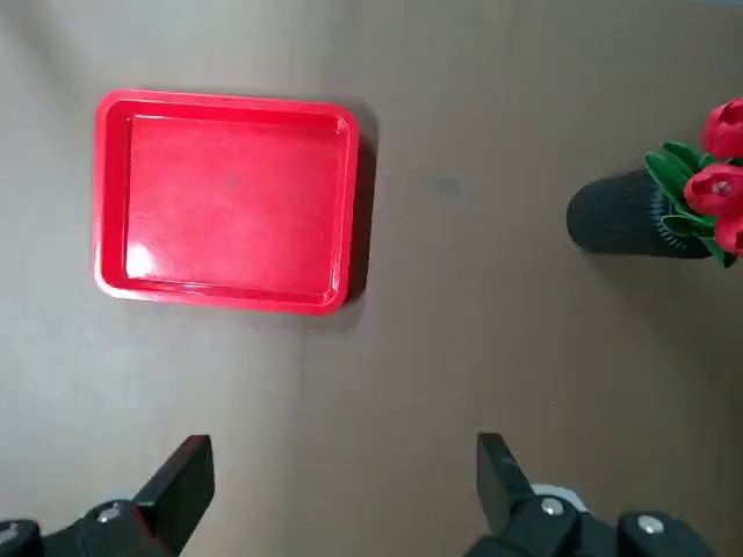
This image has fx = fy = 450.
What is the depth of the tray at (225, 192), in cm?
57.3
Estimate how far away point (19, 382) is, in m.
0.623
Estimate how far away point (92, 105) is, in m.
0.588
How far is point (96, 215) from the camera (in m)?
0.570
